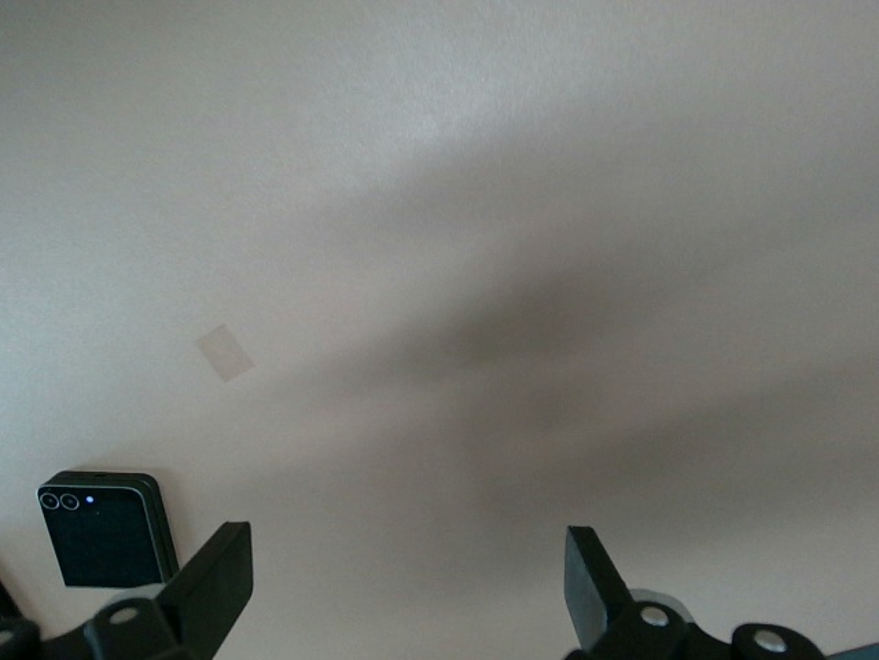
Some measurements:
Compared with the jaws, the small black phone near (105, 516) is off to the left.
Ignoring sideways offset, the small black phone near (105, 516) is ahead of the fingertips along the gripper's axis by one hundred sixty-eight millimetres.
